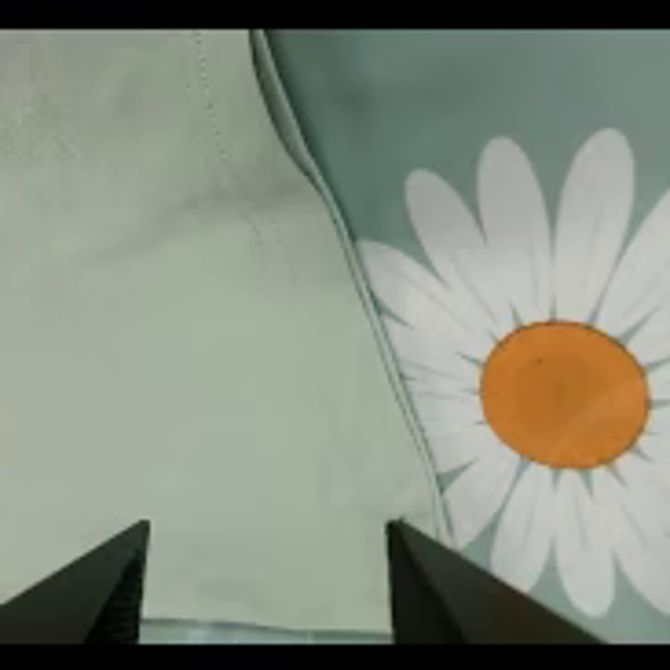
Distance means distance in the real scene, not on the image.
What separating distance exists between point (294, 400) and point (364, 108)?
0.272 ft

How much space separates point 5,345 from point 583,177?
0.633 feet

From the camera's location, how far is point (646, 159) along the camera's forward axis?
17.6cm

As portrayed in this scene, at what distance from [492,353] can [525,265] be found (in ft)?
0.078

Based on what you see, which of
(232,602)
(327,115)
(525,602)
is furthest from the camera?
(232,602)

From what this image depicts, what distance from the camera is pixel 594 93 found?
17.5 cm

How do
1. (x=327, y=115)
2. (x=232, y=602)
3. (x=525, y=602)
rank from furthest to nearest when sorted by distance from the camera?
1. (x=232, y=602)
2. (x=327, y=115)
3. (x=525, y=602)

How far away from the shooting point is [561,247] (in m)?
0.190

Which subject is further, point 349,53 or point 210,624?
point 210,624

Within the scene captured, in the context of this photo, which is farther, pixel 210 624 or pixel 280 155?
pixel 210 624

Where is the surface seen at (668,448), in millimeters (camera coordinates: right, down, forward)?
(76, 26, 198)

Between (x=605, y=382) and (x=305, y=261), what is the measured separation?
0.078 meters

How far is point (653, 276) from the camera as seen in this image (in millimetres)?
185

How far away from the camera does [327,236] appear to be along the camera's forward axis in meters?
0.211

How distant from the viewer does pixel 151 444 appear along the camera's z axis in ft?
0.877

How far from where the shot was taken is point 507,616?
14.2 centimetres

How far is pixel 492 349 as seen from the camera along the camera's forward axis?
0.677 feet

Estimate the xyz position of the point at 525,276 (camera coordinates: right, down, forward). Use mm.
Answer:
(43, -13, 196)

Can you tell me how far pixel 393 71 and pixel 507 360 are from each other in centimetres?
7.2

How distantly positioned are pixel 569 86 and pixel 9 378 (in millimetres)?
203

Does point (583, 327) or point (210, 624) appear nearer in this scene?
point (583, 327)

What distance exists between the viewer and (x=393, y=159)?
19.8 centimetres

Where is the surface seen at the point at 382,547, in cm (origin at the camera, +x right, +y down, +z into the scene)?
(1.4, 6.2, 24.3)
